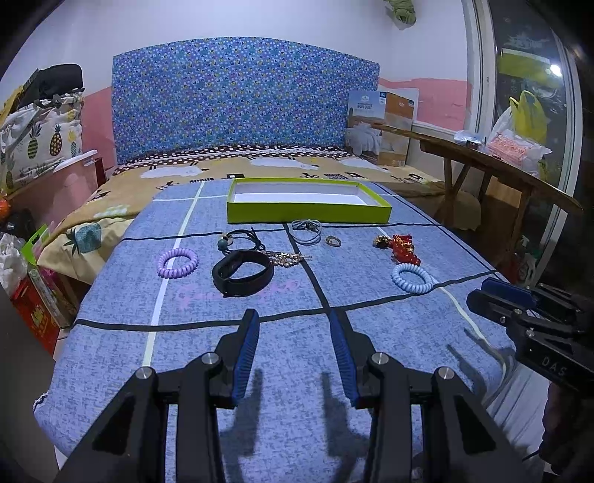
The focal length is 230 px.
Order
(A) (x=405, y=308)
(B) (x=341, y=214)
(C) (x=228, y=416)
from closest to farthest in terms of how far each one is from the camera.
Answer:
(C) (x=228, y=416)
(A) (x=405, y=308)
(B) (x=341, y=214)

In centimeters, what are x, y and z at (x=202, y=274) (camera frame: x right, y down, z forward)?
(-10.0, 2.1, 23.6)

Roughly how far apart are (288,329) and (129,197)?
2.417ft

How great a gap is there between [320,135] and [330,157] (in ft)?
0.964

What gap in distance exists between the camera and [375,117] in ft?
4.012

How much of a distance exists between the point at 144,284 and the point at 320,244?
0.734ft

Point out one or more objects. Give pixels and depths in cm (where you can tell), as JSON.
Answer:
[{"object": "black wristband", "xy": [243, 273]}, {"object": "purple coil band", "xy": [177, 262]}, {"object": "grey bangle", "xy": [306, 231]}, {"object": "pale blue coil band", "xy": [413, 278]}, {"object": "cardboard box", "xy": [382, 126], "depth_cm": 67.5}, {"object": "small ring", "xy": [333, 241]}]

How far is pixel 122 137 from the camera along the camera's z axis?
1.043 meters

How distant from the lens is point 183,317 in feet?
0.590

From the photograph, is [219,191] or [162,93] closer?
[219,191]

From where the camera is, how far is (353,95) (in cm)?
132.9

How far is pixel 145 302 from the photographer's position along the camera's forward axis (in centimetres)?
18.7

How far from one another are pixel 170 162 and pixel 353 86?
4.648ft

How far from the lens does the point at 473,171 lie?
968mm

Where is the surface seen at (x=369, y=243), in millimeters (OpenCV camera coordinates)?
(110, -17, 319)

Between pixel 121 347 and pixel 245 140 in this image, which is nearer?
pixel 121 347

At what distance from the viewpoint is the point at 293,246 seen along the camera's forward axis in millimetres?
296

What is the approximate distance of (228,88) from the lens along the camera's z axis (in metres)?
1.141
